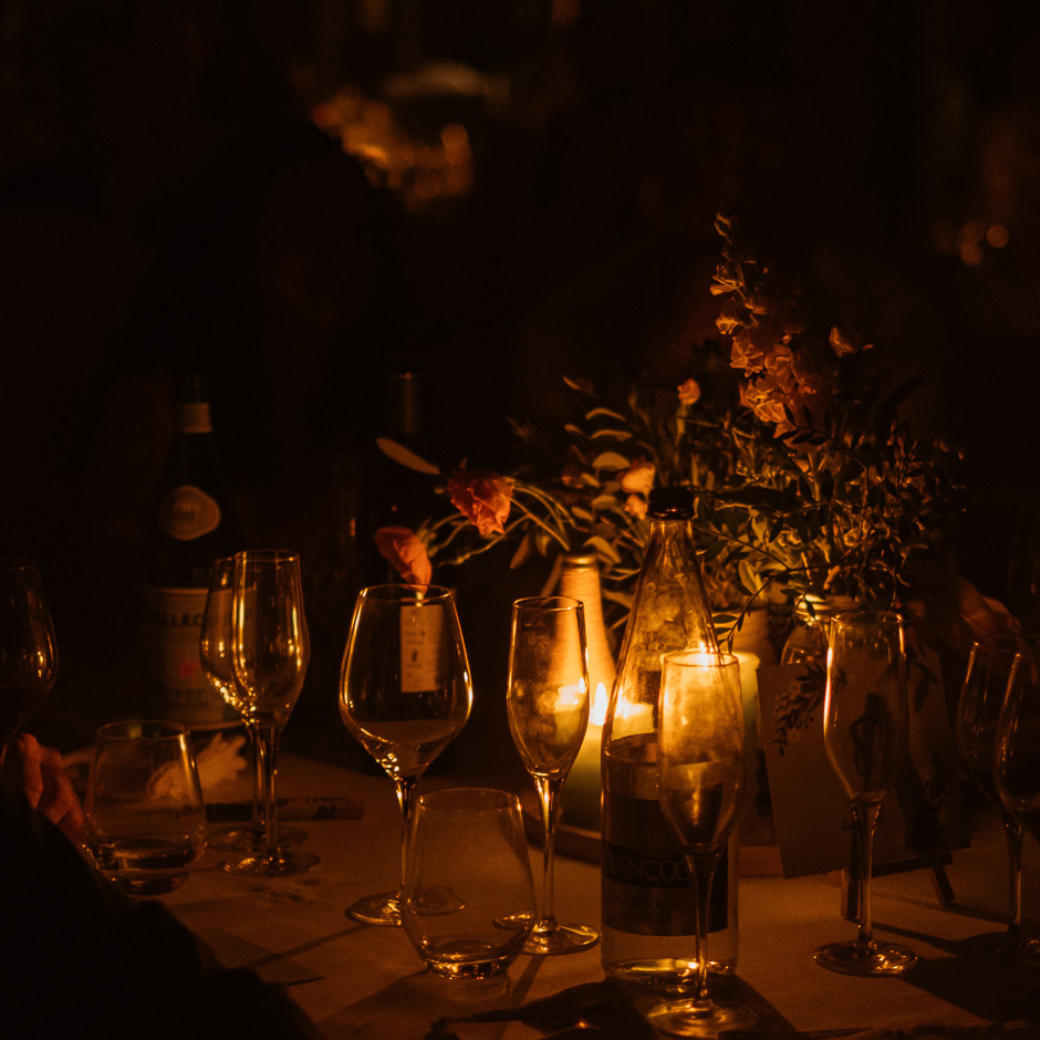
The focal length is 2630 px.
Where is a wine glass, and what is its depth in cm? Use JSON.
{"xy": [700, 804], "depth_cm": 148.6}
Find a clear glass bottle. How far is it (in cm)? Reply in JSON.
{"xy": [635, 776], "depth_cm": 151.4}
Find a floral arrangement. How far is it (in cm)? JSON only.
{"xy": [739, 460], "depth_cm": 171.9}
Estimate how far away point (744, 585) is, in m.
1.72
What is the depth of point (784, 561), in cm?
169.8
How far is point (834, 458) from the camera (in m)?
1.67
